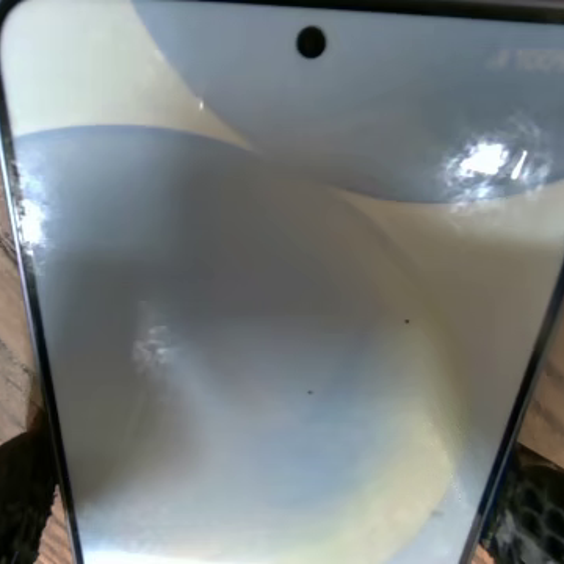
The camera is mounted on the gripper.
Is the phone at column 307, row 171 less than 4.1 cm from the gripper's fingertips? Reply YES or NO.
NO
